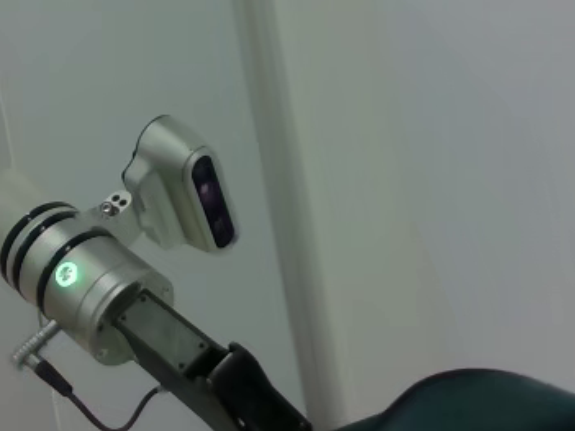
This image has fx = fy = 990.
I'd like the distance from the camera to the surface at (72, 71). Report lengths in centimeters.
Maybe 151.9 cm.
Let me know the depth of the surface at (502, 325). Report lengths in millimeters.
About 922 mm from the camera.
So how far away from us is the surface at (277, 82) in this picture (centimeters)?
143.8 cm or so.
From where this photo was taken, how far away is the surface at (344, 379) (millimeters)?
1393 mm.
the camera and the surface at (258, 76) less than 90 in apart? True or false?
true
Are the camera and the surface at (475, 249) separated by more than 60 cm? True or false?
true
